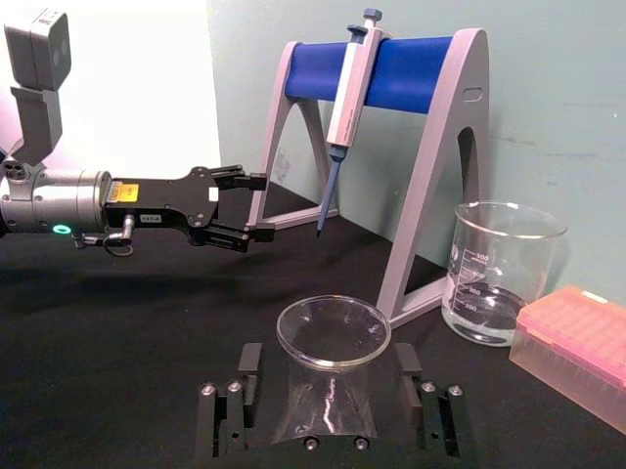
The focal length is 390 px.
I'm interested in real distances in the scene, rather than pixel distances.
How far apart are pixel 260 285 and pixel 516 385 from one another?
0.273 metres

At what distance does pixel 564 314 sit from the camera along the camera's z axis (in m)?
0.321

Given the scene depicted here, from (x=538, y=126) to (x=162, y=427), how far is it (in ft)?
1.371

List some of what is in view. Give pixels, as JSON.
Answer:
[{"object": "flask", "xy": [331, 336]}]

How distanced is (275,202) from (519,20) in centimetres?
47.3

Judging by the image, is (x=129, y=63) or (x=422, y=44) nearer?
(x=422, y=44)

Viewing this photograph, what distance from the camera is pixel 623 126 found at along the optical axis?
12.38 inches

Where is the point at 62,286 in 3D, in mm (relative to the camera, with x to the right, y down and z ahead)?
(-288, 61, 443)

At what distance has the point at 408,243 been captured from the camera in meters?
0.356

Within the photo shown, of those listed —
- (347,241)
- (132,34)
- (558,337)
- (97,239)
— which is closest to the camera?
(558,337)

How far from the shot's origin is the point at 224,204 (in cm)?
71.1

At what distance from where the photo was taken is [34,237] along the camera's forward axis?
1.873ft

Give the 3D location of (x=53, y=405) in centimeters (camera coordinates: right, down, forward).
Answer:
(-19.4, 12.9, 28.8)

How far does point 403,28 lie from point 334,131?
18.9 centimetres

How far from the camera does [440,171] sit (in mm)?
342

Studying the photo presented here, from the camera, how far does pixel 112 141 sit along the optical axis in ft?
3.099

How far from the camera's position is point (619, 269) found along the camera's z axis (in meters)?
0.339

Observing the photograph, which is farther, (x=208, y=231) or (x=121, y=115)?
(x=121, y=115)
